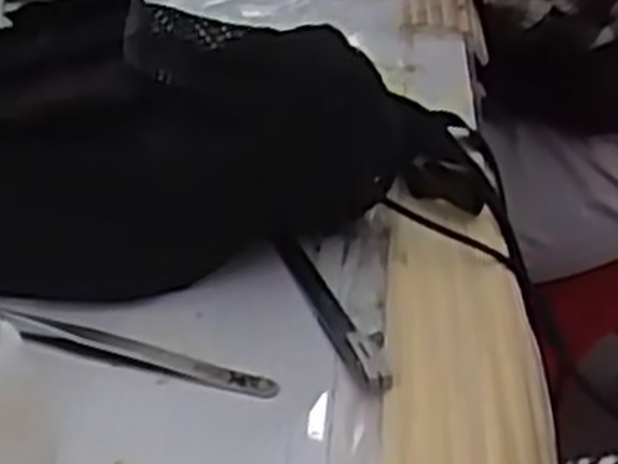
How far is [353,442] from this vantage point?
16.10 inches

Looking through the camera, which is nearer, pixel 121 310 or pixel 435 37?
pixel 121 310

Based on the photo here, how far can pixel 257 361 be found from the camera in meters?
0.44

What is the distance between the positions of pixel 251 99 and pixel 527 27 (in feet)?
1.37

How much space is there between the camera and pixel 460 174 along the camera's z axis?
53.9cm

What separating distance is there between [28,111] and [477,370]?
0.21 meters

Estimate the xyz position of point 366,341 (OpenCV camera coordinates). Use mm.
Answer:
(24, 46, 458)

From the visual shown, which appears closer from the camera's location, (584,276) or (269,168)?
(269,168)

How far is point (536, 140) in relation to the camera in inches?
38.66

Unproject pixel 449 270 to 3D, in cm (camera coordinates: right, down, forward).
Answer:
(6.5, 1.8, 50.1)

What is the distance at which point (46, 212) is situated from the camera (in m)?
0.44

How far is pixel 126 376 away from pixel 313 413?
0.252 feet

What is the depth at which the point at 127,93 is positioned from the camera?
0.41m

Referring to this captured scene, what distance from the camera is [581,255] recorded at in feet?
3.57

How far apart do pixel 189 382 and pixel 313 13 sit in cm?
33.8

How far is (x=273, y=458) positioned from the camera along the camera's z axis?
1.318 feet

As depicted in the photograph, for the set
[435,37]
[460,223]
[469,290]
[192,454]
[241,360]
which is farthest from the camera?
[435,37]

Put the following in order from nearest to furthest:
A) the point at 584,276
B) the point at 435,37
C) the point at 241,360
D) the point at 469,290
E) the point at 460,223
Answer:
1. the point at 241,360
2. the point at 469,290
3. the point at 460,223
4. the point at 435,37
5. the point at 584,276

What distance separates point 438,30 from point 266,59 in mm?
337

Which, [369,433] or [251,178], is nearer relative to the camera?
[369,433]

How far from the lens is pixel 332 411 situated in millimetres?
423

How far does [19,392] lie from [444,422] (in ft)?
0.53

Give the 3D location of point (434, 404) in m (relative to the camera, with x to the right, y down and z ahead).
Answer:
(0.049, 0.067, 0.423)
